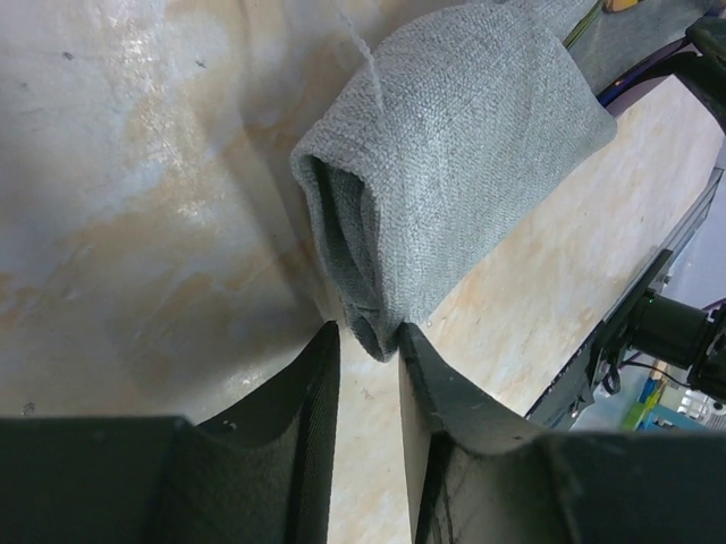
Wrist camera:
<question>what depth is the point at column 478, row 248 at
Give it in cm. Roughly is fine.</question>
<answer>15 cm.</answer>
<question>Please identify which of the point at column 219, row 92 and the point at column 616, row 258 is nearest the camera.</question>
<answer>The point at column 219, row 92.</answer>
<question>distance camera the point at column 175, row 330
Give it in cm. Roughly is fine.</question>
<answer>11 cm.</answer>
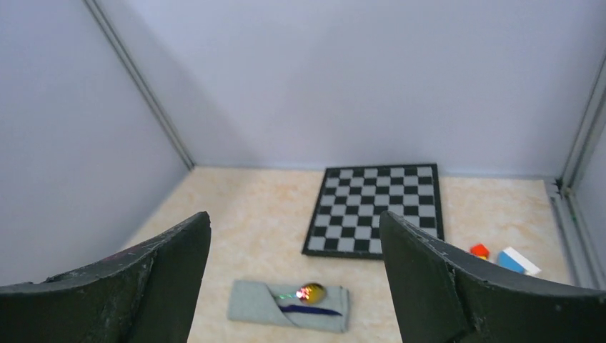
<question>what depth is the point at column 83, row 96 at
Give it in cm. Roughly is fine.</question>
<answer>88 cm.</answer>
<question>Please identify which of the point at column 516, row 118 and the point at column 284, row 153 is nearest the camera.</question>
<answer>The point at column 516, row 118.</answer>
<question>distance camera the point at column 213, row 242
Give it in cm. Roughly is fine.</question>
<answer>86 cm.</answer>
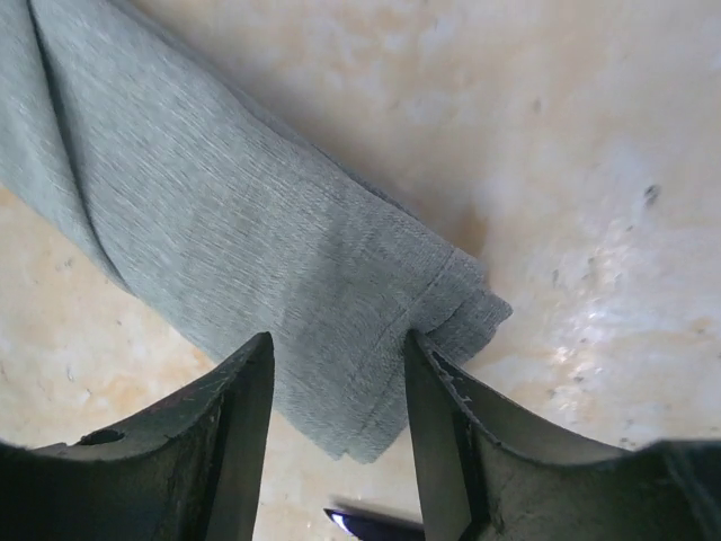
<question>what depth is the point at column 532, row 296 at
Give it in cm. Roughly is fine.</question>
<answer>16 cm.</answer>
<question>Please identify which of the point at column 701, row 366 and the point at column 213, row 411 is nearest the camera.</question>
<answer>The point at column 213, row 411.</answer>
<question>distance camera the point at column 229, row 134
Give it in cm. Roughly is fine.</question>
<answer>15 cm.</answer>
